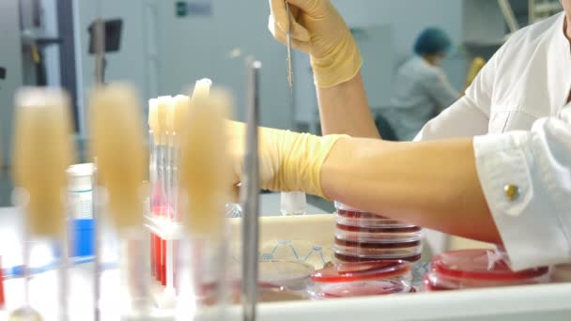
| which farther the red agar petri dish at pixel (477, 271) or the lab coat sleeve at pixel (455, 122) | the lab coat sleeve |
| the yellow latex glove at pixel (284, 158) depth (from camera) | 36.3in |
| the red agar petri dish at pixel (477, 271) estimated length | 3.7in |
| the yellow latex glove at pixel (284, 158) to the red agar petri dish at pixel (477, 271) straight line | 8.0in |
